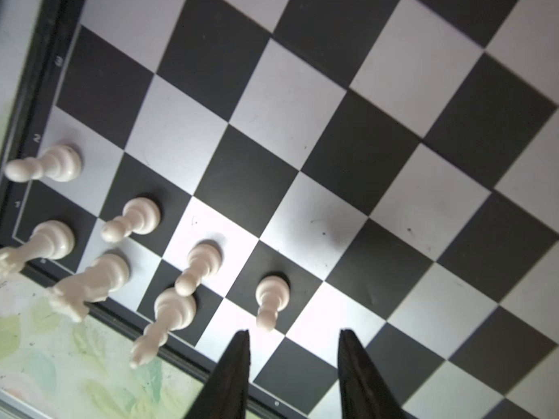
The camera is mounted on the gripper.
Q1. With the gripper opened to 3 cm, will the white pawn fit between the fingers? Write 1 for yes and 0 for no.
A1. 1

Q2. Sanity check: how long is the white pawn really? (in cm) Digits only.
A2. 2.3

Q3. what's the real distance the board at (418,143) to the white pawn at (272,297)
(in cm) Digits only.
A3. 8.7

